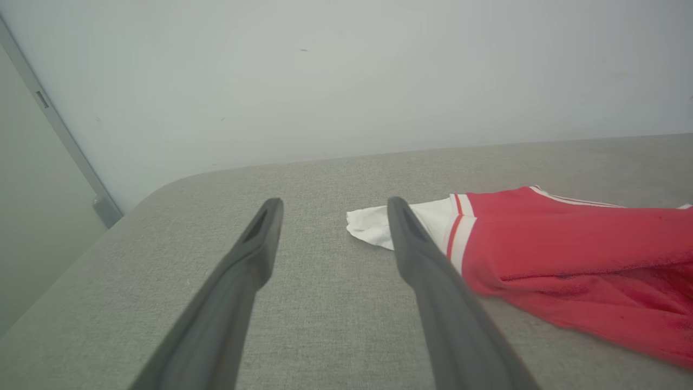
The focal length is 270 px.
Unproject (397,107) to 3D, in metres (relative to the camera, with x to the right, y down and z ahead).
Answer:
(0.112, -0.168, 0.562)

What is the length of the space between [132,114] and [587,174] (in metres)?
0.845

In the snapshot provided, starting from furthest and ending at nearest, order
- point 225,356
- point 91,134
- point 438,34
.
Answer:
point 91,134, point 438,34, point 225,356

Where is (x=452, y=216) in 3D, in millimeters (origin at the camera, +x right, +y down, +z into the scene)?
(109, 30, 266)

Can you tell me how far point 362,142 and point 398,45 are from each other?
0.677 ft

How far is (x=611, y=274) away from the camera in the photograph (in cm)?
18.0

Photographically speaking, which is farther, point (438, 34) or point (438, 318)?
point (438, 34)

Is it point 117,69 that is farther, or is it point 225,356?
point 117,69

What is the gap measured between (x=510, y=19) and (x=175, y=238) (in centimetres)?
64.4

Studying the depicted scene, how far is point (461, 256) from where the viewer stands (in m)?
0.215

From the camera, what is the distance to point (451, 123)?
576 mm

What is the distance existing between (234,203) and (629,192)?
47.1 cm

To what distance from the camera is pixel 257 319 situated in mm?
208

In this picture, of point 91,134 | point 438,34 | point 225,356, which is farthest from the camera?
point 91,134

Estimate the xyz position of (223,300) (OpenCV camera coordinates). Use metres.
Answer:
(-0.030, 0.029, 0.066)

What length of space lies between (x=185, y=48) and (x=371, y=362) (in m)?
0.619

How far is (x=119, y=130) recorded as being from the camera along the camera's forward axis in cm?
61.5

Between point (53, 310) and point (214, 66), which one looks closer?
point (53, 310)

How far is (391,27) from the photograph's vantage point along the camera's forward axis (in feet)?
1.594

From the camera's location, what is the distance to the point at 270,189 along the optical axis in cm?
38.1

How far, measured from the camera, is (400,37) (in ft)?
1.619

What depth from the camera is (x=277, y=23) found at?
19.29 inches

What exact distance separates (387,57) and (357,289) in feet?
1.483
